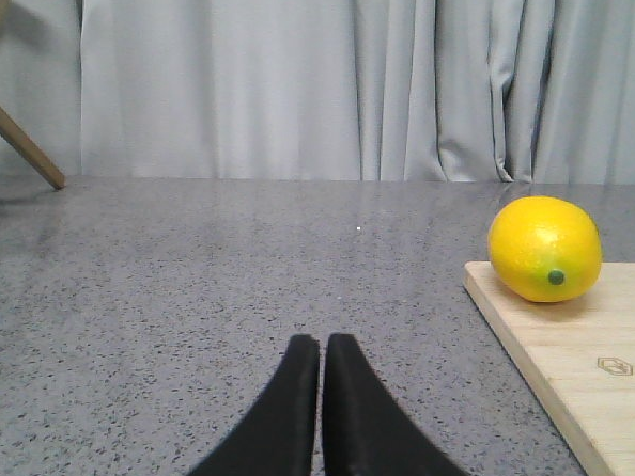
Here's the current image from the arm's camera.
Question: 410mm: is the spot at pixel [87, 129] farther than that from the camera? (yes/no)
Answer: yes

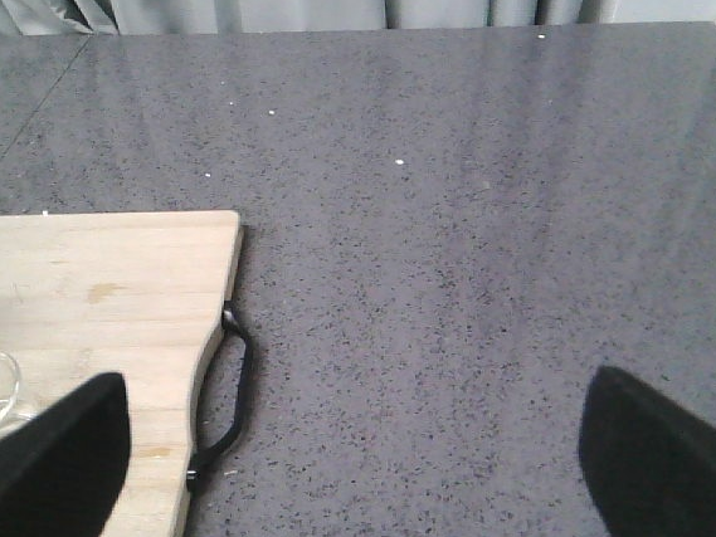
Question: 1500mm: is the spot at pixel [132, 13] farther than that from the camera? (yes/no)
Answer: no

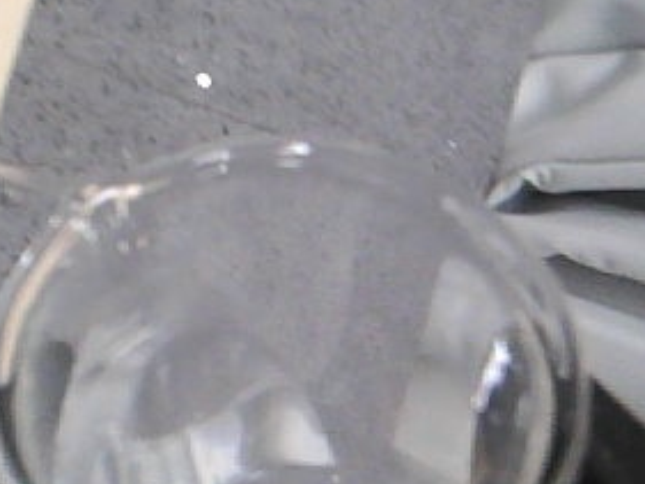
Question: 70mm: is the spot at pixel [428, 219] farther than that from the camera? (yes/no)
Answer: yes

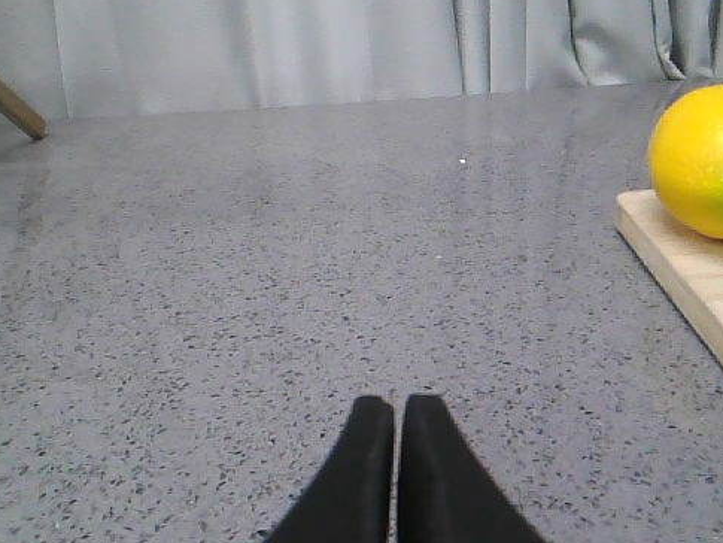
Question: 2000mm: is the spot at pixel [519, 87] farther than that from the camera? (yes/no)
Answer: no

